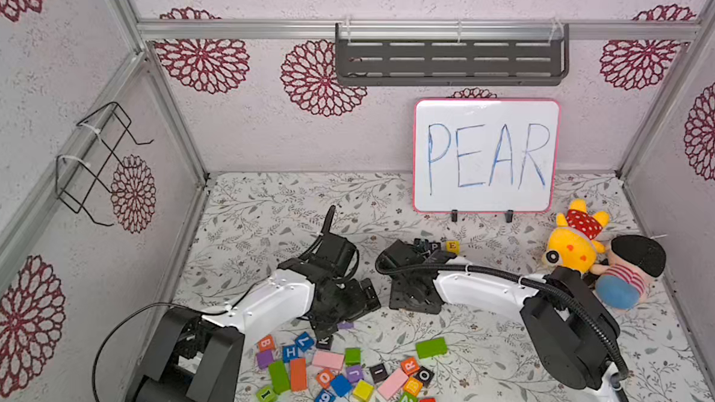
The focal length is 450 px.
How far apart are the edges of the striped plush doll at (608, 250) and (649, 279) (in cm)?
9.9
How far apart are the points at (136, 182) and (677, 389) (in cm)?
120.0
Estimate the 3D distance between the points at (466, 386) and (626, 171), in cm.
78.8
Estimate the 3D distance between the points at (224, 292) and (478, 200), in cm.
63.6
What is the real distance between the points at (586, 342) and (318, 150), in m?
0.874
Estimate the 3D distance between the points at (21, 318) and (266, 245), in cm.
48.9
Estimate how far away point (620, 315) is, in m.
0.965
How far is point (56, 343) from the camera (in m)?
0.751
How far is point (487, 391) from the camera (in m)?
0.869
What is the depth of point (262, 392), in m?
0.852
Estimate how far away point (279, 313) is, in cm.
58.9
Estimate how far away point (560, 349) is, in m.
0.533
